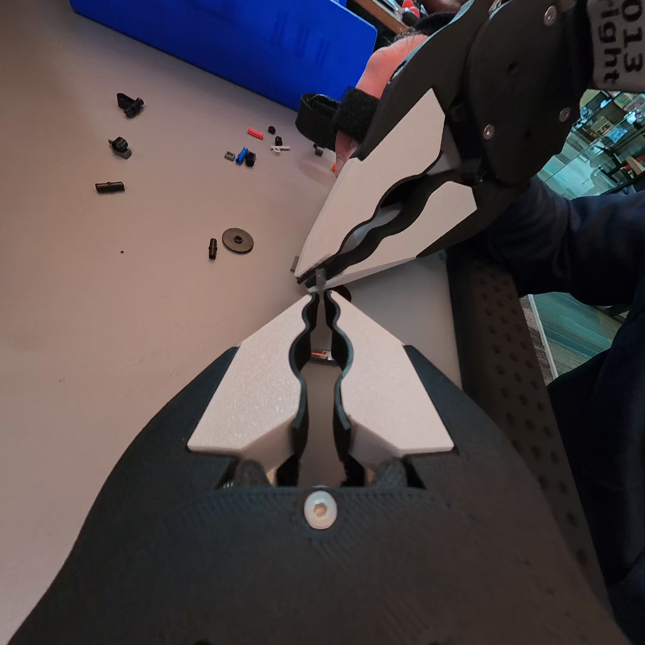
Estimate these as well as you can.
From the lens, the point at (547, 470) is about 9 inches away.
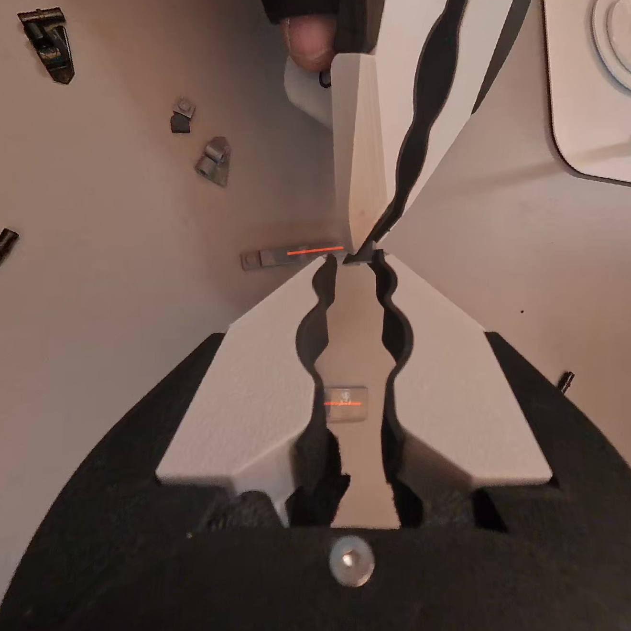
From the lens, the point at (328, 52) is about 5 inches away.
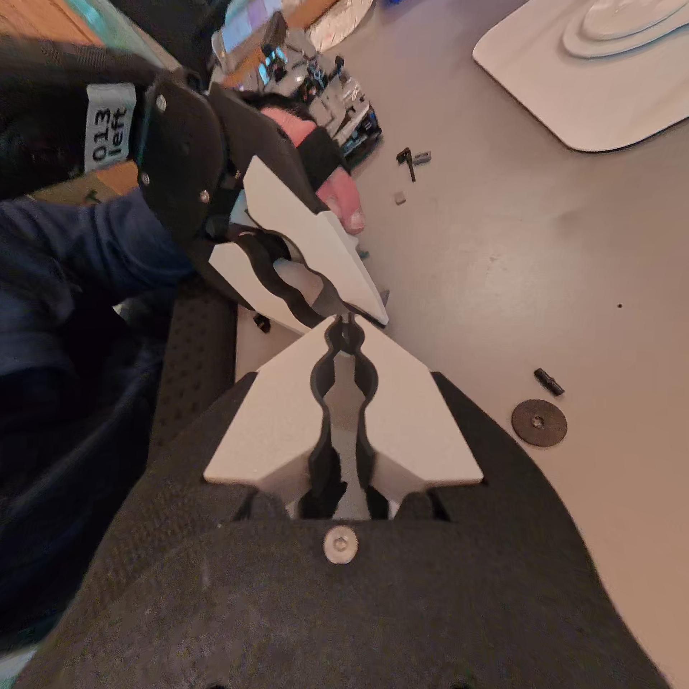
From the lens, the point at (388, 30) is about 16 inches away.
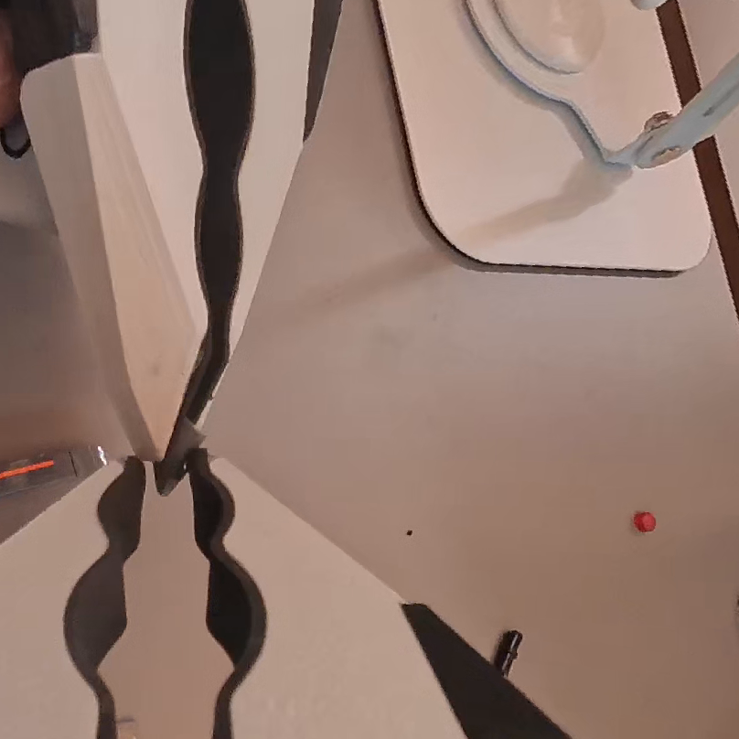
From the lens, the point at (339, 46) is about 12 inches away.
